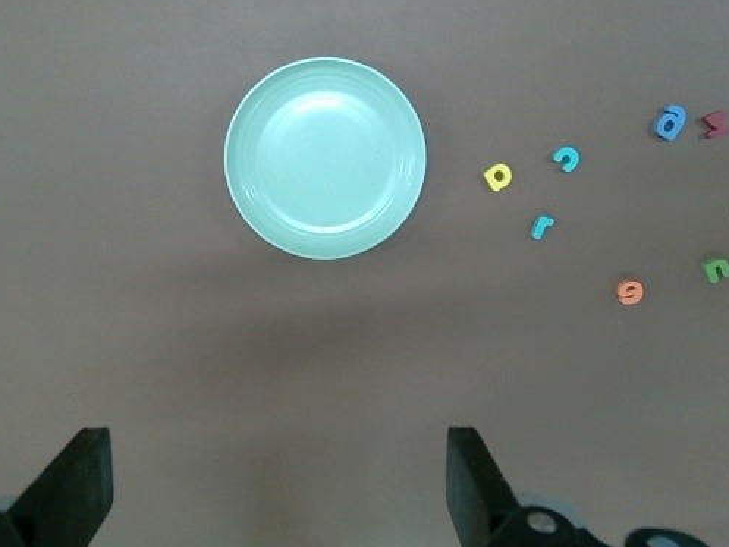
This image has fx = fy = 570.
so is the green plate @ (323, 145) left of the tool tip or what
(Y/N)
N.
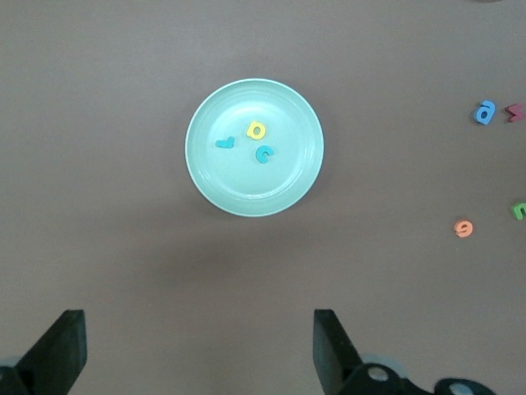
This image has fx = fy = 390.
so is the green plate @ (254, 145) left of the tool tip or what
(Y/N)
N.
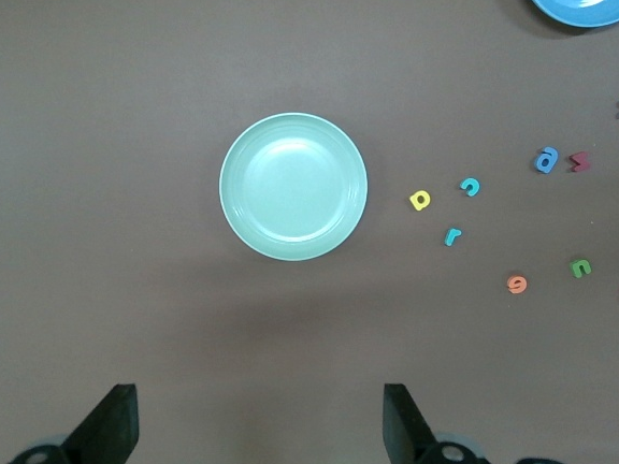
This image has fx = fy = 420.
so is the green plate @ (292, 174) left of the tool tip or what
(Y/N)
N.
